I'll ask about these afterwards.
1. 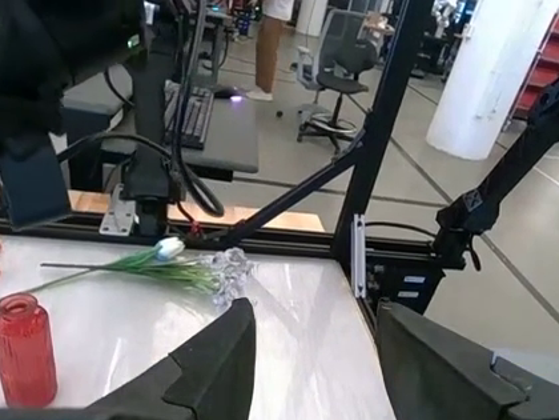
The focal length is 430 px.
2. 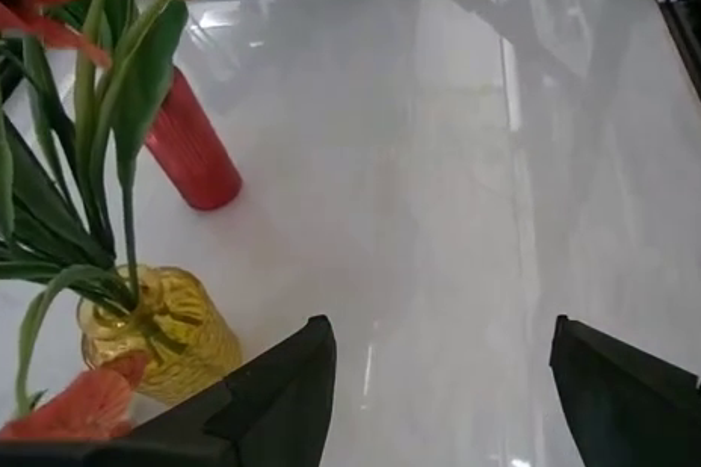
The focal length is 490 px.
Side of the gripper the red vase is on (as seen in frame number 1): left
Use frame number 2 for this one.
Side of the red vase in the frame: left.
